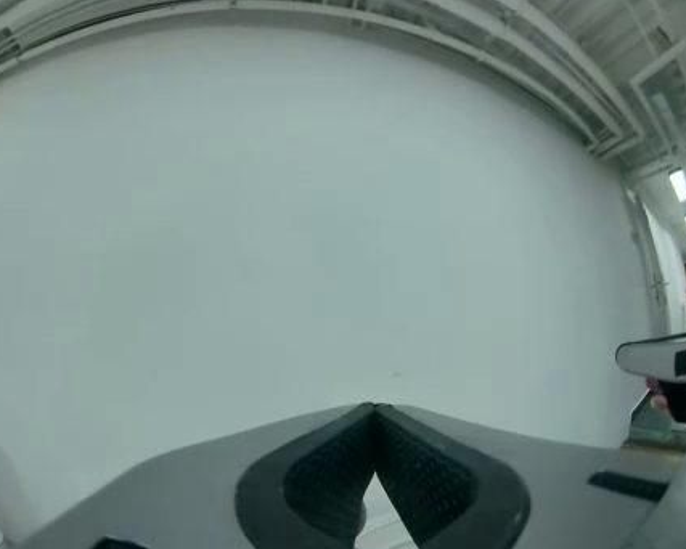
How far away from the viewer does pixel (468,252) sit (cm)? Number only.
70.1
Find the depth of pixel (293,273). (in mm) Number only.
588
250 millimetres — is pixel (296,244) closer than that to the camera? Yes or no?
No.
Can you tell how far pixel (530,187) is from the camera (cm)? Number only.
86.4
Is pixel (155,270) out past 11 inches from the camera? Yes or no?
Yes.
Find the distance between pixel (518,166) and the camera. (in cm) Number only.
87.6
